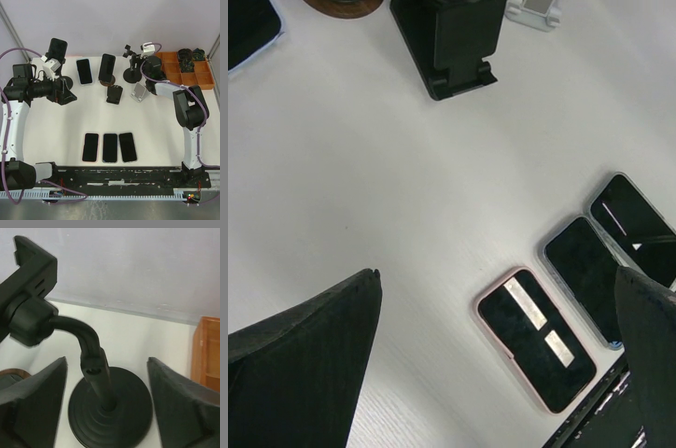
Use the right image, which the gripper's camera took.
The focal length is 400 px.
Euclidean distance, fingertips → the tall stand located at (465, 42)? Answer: 11.4 inches
